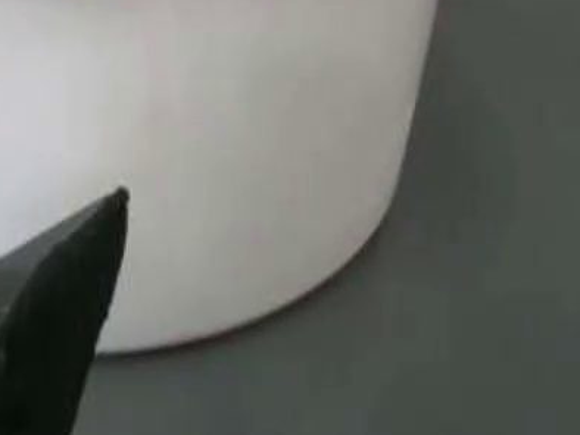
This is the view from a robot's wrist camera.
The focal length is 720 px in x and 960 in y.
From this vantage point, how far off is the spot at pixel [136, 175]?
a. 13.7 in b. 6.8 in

b

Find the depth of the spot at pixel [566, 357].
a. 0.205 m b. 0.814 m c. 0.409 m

a

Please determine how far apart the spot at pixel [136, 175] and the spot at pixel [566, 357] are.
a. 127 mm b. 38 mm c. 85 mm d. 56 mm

a

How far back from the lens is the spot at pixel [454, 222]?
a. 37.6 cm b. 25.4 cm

b

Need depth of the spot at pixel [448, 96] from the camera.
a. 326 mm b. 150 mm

a

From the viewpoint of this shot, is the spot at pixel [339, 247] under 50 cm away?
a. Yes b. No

a

